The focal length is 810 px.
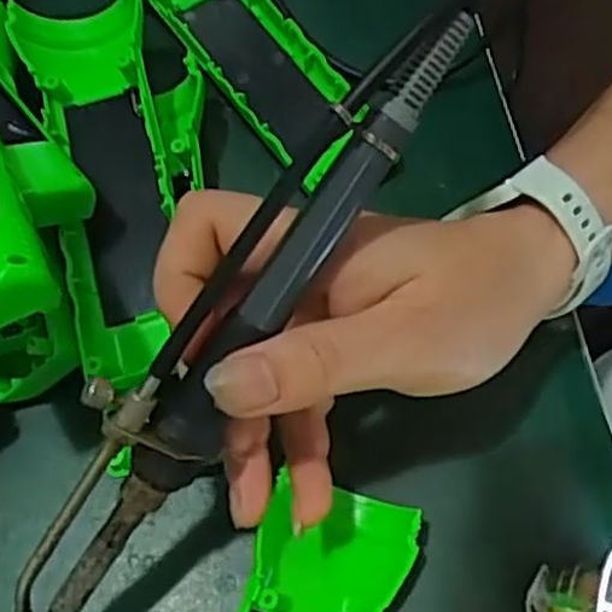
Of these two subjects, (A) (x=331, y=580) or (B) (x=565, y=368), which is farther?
(B) (x=565, y=368)

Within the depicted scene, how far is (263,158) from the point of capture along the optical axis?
1.149 feet

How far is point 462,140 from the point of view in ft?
1.137

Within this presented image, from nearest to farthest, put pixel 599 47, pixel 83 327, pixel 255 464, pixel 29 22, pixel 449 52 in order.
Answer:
pixel 449 52 → pixel 255 464 → pixel 83 327 → pixel 29 22 → pixel 599 47

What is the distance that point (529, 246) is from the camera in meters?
0.255

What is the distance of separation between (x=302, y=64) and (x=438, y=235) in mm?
145

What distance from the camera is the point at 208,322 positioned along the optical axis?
8.88 inches

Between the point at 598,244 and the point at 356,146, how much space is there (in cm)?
10.0

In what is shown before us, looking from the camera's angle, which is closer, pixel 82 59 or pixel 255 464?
pixel 255 464

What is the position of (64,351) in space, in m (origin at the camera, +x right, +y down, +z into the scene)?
(-0.081, 0.015, 0.282)

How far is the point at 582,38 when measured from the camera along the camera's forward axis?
2.609 feet

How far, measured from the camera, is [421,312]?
22.3 cm

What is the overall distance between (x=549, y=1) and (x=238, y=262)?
63.8cm

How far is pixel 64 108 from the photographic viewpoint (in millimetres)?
328

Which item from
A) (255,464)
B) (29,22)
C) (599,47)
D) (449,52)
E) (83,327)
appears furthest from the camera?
(599,47)

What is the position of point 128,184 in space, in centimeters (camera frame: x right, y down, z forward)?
(-6.7, -4.6, 31.4)

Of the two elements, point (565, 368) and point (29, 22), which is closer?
point (565, 368)

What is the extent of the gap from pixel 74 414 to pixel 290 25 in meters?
0.183

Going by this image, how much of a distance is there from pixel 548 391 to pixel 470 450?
38 mm

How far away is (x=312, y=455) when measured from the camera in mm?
255

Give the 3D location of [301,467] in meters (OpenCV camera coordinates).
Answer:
(-0.001, 0.050, 0.252)

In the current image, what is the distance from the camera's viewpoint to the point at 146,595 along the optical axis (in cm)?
28.3

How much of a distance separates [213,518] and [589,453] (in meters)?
0.140
